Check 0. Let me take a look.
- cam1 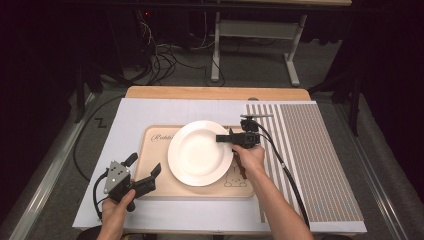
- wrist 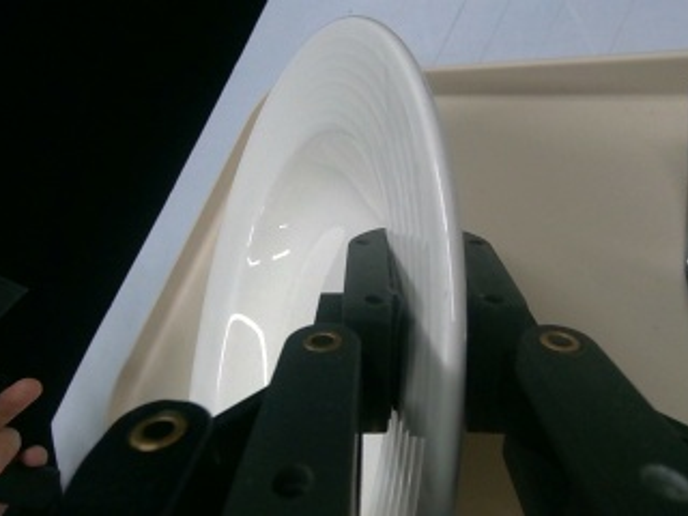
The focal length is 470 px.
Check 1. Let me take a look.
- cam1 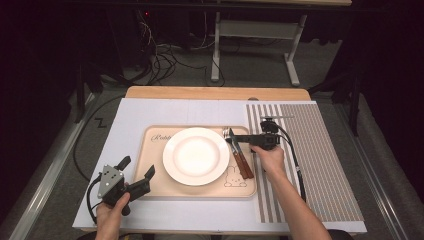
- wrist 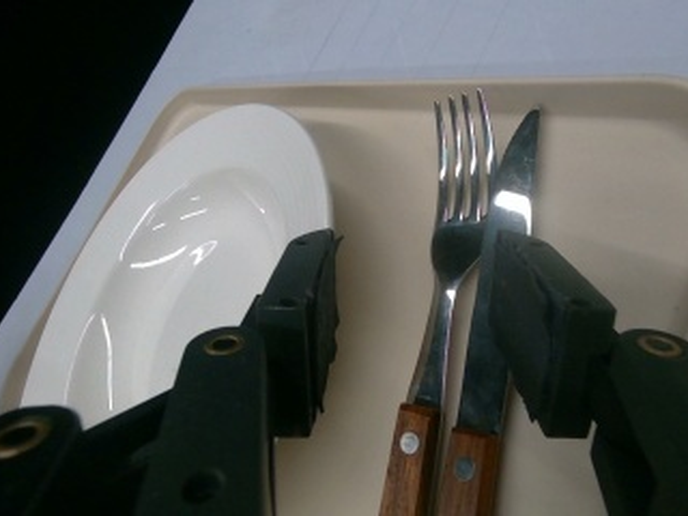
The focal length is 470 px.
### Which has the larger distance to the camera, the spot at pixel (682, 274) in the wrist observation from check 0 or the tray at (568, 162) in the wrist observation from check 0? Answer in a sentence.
Out of the spot at pixel (682, 274) in the wrist observation from check 0 and the tray at (568, 162) in the wrist observation from check 0, the one further from the camera is the tray at (568, 162) in the wrist observation from check 0.

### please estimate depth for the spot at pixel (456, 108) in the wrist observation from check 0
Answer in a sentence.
The scene depth at the spot at pixel (456, 108) in the wrist observation from check 0 is 7.9 in.

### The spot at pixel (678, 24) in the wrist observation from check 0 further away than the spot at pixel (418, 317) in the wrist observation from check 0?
yep

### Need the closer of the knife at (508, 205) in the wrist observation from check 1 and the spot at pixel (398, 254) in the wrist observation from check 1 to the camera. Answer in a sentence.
Between the knife at (508, 205) in the wrist observation from check 1 and the spot at pixel (398, 254) in the wrist observation from check 1, the one that comes first in depth is the knife at (508, 205) in the wrist observation from check 1.

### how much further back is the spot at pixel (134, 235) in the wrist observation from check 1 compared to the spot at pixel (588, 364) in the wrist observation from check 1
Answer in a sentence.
Taking the spot at pixel (588, 364) in the wrist observation from check 1 as the reference, the spot at pixel (134, 235) in the wrist observation from check 1 is farther away by 7.7 in.

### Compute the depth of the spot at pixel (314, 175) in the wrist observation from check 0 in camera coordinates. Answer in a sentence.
The camera sees the spot at pixel (314, 175) in the wrist observation from check 0 at a depth of 7.4 in.

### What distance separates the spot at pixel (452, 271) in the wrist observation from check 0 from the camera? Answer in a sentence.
The camera sees the spot at pixel (452, 271) in the wrist observation from check 0 at a depth of 2.9 in.

